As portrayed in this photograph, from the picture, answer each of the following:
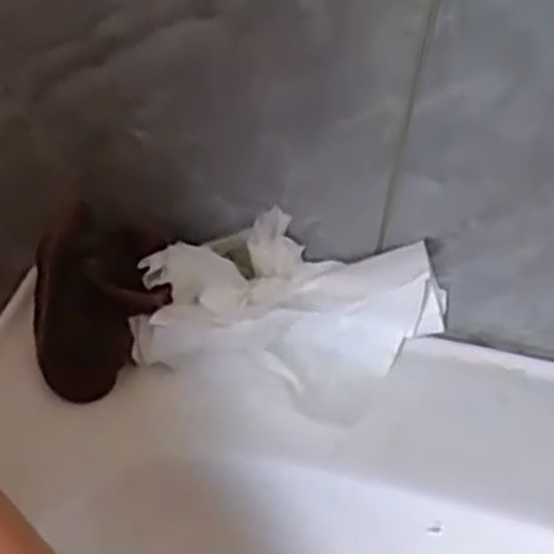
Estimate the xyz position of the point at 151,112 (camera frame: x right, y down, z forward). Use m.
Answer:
(-0.069, -0.090, 0.478)

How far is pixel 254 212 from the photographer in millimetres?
500

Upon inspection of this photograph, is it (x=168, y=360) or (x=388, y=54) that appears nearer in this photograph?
(x=388, y=54)

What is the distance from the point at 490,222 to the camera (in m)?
0.473

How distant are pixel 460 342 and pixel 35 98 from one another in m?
0.285

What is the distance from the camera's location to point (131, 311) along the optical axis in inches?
18.83

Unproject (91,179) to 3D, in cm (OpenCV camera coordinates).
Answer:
(-10.8, -5.7, 50.9)

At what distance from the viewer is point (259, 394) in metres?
0.474

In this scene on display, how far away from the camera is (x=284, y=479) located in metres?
0.458

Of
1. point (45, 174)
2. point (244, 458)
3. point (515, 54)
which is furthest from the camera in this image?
point (45, 174)

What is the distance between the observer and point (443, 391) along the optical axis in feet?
1.668

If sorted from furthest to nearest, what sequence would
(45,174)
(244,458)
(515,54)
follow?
(45,174)
(244,458)
(515,54)

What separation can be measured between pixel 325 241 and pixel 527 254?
112 mm

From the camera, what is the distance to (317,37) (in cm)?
42.7

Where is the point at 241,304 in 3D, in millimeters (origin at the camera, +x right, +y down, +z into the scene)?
(-20, 15, 483)

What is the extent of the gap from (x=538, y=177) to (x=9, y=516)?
30.1cm

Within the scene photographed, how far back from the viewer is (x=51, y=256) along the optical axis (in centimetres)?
48.2

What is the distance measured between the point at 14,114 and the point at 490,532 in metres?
0.340

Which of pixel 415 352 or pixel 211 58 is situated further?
pixel 415 352

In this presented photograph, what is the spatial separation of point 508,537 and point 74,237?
286 mm

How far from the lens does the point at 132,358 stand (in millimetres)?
480

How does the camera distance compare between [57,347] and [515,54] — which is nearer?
[515,54]

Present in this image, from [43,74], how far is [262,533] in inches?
10.79
